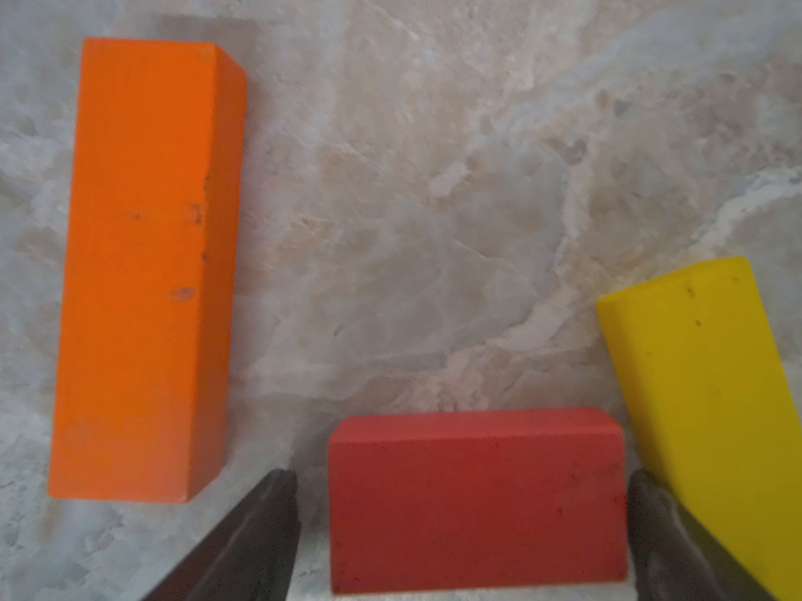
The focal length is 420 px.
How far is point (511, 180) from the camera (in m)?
0.104
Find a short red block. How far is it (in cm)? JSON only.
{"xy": [478, 500], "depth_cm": 8.8}
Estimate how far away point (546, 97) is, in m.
0.105
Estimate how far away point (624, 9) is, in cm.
10.6
